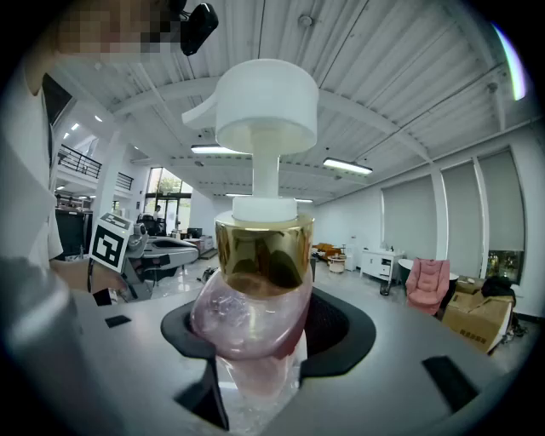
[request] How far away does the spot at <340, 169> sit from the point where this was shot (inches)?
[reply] 118.4
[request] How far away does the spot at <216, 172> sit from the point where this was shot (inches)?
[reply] 139.2
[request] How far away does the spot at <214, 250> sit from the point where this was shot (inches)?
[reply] 210.5
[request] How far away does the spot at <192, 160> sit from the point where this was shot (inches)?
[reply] 104.5
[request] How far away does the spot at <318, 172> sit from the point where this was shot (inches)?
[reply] 119.3
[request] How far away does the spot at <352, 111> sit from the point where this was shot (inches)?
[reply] 44.6
